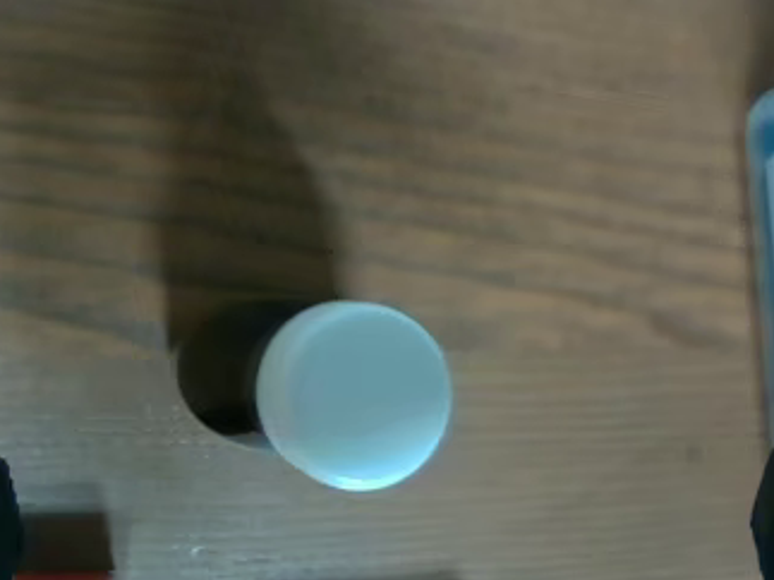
Q1. How far should I advance the hand so its fingertips are level with the white cap?
A) 1.6 cm B) 2.9 cm
A1. B) 2.9 cm

